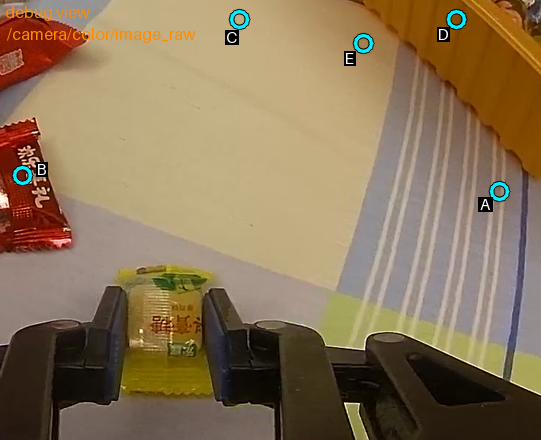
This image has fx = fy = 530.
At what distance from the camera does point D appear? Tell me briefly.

Its depth is about 0.211 m.

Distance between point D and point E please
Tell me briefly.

approx 0.062 m

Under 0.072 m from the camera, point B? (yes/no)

No.

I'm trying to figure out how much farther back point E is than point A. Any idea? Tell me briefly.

That's about 0.037 m.

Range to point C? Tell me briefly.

0.259 m, roughly.

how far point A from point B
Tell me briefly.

About 0.196 m, straight-line.

